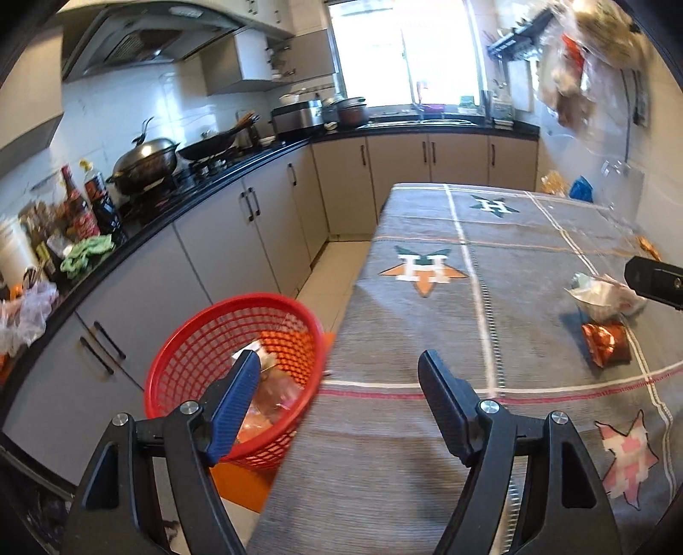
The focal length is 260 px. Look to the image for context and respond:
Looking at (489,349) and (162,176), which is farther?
(162,176)

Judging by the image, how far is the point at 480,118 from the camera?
144.8 centimetres

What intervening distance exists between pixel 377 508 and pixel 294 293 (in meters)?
1.353

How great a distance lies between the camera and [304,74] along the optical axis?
5.244ft

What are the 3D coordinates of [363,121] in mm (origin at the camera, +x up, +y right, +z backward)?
(1177, 166, -1637)

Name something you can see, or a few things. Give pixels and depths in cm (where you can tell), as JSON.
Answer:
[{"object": "orange mat", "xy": [243, 482], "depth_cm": 27.1}, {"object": "red mesh basket", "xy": [205, 341]}, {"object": "shiny orange-red packet", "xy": [606, 343]}]

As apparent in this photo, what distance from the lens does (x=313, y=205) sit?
1606 mm

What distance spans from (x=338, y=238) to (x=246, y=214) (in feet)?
3.208

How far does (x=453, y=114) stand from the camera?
1518 millimetres

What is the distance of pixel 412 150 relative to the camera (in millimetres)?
1363

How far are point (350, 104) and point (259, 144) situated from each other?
2.303 feet

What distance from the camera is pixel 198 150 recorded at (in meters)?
0.988

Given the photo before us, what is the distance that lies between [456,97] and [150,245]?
213.3 centimetres

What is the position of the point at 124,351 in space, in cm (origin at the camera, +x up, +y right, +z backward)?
(-17.4, -55.5, -48.9)

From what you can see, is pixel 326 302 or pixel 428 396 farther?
pixel 326 302

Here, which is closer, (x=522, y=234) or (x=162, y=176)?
(x=522, y=234)

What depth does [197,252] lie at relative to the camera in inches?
29.73

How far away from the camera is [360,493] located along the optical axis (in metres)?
0.129
